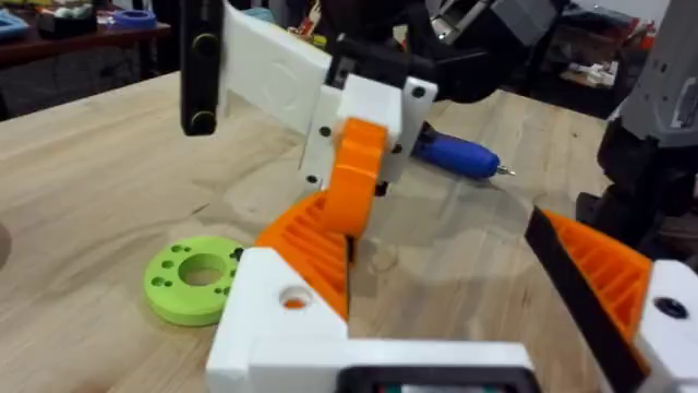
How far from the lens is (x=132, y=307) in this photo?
31.2cm

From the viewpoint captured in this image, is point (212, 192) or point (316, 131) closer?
point (316, 131)

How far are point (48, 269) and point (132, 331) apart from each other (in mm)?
101

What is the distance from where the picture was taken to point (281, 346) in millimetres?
72

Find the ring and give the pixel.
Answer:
(194, 281)

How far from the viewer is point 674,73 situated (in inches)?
12.85

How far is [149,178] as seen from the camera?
0.443 metres

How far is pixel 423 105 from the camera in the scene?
0.225m

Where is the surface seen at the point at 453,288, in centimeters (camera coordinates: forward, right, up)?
(37.6, 10.2, -8.3)

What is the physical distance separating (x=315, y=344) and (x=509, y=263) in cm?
38.7

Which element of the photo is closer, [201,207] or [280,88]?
[280,88]

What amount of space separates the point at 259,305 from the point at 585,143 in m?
0.783

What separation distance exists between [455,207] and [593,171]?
11.54 inches

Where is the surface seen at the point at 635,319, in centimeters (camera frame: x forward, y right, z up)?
(9.2, 6.7, -2.8)

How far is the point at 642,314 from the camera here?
0.091m

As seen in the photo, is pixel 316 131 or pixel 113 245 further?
pixel 113 245

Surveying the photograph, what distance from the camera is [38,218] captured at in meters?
0.371

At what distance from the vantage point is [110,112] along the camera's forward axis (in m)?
0.554
